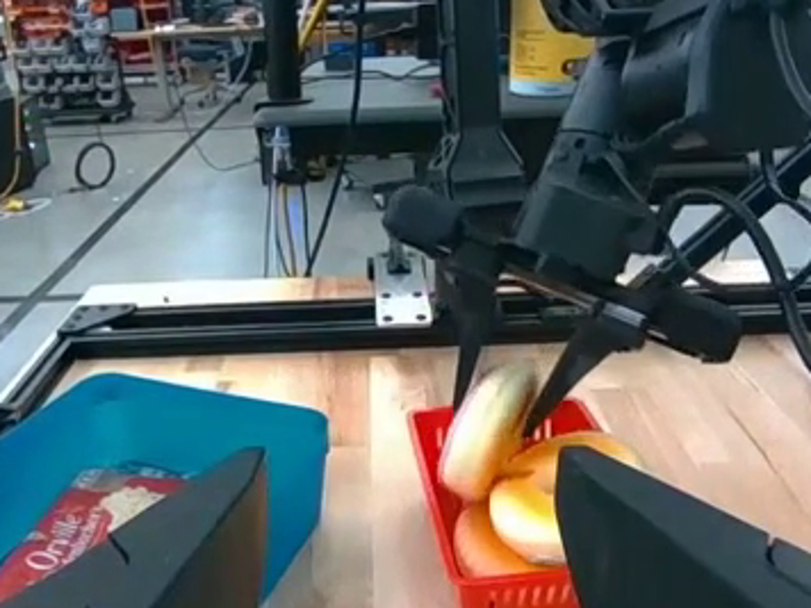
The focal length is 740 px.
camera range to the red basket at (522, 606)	14.0 inches
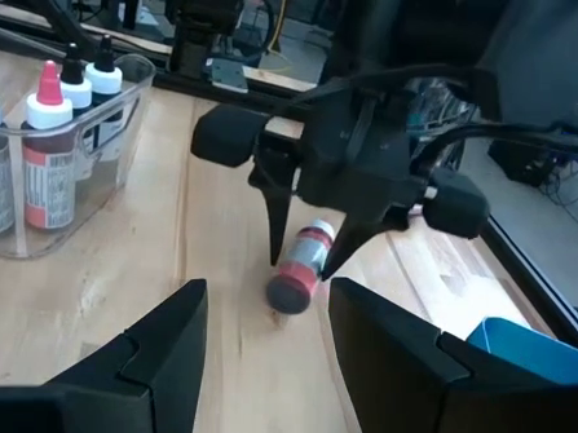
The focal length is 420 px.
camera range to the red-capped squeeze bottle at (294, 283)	11.6 inches
